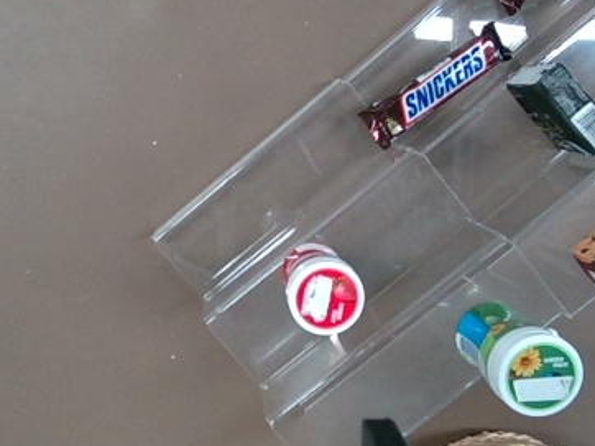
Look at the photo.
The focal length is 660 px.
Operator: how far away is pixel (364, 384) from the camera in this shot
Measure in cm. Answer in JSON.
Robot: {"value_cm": 53.4}
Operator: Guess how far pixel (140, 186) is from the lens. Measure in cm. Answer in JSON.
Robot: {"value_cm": 58.6}
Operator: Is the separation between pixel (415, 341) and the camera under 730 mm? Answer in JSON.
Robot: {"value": true}
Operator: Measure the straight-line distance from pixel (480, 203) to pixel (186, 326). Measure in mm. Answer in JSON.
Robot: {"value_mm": 293}
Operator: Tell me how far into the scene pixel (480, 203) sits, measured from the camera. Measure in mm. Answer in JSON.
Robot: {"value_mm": 615}
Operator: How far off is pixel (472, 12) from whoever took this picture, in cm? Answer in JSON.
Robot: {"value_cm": 58.6}
